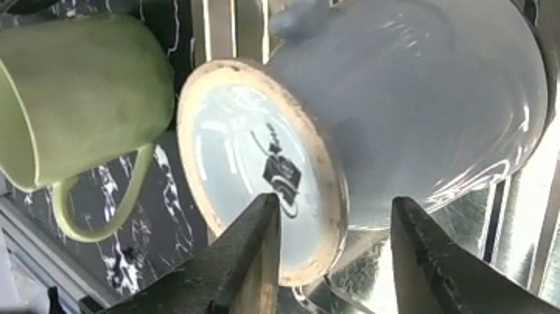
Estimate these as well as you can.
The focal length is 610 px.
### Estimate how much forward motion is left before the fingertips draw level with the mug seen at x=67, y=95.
Around 12.9 centimeters to go.

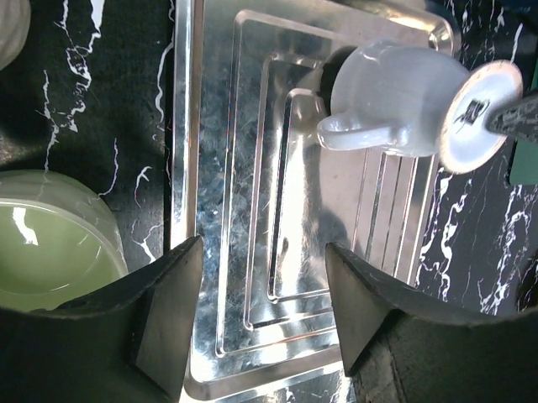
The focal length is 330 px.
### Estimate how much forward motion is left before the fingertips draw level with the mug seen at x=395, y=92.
Around 10.7 centimeters to go.

